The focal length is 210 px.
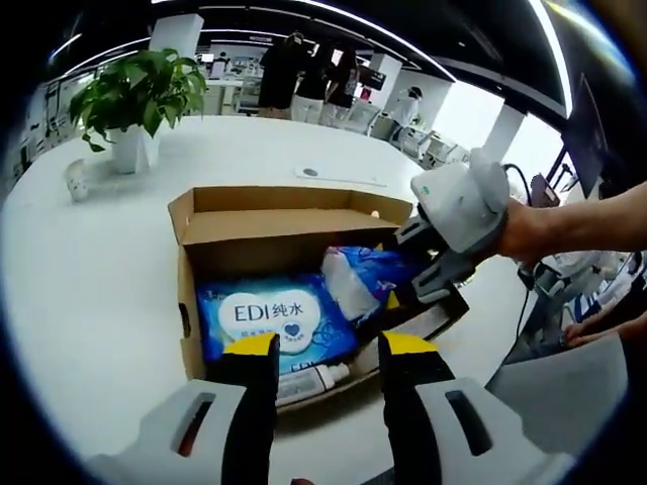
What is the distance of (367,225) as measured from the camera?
27.8cm

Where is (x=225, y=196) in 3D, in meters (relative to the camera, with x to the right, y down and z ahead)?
(-0.165, -0.070, 0.303)

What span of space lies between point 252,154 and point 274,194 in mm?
289

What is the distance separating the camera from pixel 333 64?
195.6 cm

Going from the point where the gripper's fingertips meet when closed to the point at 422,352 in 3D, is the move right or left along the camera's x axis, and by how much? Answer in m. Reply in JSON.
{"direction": "right", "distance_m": 0.047}

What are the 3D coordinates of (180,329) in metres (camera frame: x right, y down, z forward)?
(-0.170, 0.101, 0.182)

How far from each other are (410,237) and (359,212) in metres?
0.176

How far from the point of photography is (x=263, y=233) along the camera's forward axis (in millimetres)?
216

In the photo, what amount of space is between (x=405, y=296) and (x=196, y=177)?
0.460m

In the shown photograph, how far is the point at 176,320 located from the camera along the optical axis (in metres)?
0.187

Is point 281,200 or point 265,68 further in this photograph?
point 265,68

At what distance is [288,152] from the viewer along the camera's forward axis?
24.07 inches

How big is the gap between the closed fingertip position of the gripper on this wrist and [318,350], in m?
0.098

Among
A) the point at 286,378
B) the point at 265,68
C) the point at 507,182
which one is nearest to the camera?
the point at 507,182

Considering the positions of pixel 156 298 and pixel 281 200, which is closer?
pixel 156 298

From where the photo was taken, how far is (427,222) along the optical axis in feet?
0.706

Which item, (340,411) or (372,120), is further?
(372,120)

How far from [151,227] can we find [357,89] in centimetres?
420.2

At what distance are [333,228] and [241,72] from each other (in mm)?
6484

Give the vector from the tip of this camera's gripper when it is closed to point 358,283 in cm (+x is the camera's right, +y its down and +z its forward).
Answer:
(3.0, -0.8, 8.6)

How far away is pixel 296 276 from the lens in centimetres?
25.7

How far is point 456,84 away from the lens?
3839mm

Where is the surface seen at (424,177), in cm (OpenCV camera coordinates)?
(7.4, -5.1, 15.4)

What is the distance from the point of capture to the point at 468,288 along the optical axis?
0.392 m

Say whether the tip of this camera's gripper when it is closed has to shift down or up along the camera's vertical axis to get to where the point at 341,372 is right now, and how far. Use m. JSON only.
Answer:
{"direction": "down", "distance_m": 0.082}

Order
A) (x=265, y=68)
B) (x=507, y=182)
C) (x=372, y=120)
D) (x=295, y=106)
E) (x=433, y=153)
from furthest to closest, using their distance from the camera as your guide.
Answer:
(x=433, y=153)
(x=372, y=120)
(x=295, y=106)
(x=265, y=68)
(x=507, y=182)
